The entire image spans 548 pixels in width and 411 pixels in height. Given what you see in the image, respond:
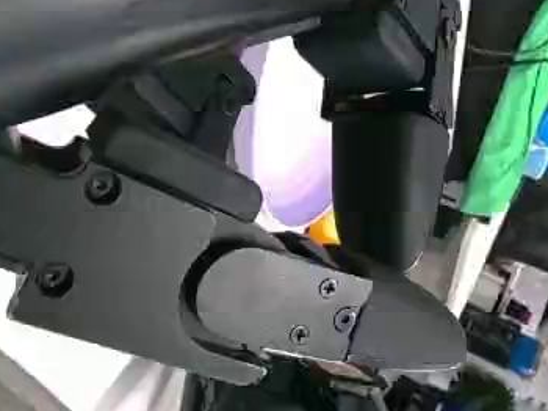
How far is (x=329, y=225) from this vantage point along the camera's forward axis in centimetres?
46.4

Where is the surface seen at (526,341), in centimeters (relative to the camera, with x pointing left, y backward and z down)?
(-194.2, -460.0, 105.8)

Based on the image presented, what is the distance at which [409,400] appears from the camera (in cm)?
393.0

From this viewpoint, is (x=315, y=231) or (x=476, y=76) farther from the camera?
(x=476, y=76)

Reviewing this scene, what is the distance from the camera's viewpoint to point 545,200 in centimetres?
186.7

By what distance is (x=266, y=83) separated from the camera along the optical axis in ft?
1.09

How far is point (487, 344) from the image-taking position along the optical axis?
4.67m

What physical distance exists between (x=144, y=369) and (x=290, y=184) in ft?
0.45

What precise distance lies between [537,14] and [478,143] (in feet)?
0.78

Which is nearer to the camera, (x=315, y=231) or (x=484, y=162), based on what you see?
(x=315, y=231)

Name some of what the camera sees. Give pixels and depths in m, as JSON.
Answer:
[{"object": "plate", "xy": [287, 121], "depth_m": 0.373}]

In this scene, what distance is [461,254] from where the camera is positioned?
1.13 m

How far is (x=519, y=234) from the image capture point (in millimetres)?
1959

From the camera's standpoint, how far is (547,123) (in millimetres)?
1204

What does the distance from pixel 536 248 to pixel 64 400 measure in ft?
6.24

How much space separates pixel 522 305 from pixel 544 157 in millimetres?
4098

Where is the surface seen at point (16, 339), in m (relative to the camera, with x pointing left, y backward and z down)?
(0.095, -0.249, 0.050)
